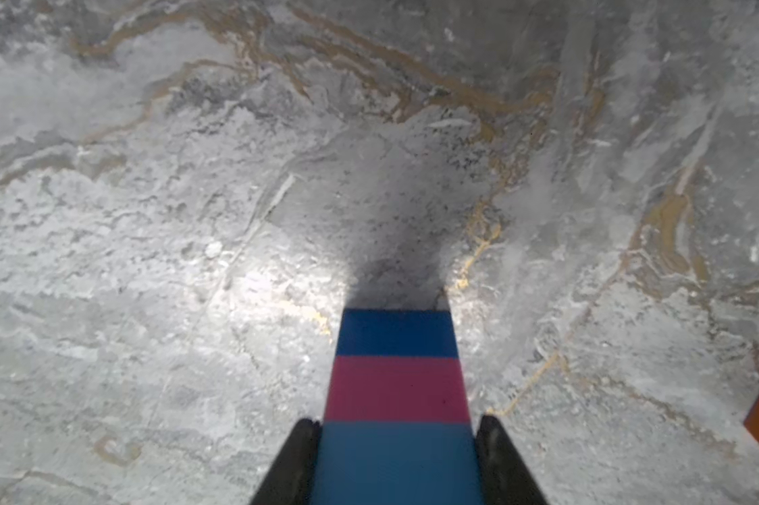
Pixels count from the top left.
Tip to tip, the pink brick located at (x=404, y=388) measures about 1.1 inches.
